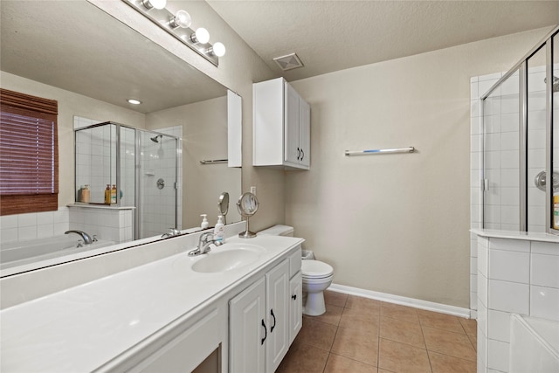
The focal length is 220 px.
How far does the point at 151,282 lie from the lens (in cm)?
89

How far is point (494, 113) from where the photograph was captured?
1.86m

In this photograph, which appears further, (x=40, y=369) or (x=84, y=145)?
(x=84, y=145)

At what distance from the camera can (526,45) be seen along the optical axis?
183cm

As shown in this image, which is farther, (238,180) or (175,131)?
(238,180)

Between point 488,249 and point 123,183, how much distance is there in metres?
1.86

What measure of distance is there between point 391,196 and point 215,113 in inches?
70.7

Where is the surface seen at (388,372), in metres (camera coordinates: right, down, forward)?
(0.67, 1.15, 1.39)

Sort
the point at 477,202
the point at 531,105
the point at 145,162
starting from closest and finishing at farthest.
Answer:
1. the point at 145,162
2. the point at 531,105
3. the point at 477,202

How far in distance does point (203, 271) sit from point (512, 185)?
7.65 ft

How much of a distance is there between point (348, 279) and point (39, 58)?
8.80 ft

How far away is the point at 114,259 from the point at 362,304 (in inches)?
83.1

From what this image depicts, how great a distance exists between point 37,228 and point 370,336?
2.07 metres

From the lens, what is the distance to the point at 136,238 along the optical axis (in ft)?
3.60

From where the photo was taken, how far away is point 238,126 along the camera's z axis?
183cm

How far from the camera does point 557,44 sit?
4.50 ft

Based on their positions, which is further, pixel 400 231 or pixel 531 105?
pixel 400 231

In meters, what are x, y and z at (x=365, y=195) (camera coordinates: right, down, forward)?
(0.89, 0.09, 2.31)

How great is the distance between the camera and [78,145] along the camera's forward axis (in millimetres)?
883

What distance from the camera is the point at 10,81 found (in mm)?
726

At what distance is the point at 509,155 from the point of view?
5.83 ft

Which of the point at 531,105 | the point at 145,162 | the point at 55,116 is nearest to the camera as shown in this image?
the point at 55,116

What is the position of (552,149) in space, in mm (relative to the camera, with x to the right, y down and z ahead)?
(1595, -214, 1312)
